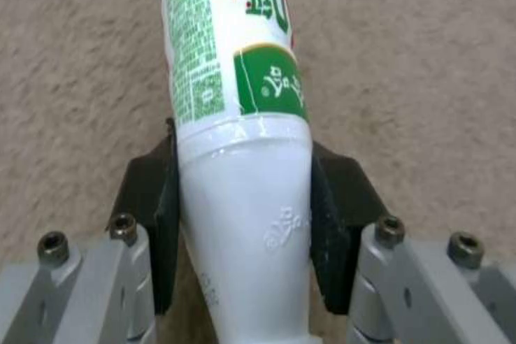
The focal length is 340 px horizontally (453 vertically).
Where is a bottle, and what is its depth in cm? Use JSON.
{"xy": [236, 89], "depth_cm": 10.7}
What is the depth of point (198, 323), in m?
0.13
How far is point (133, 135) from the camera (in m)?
0.15
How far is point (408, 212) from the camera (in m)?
0.16
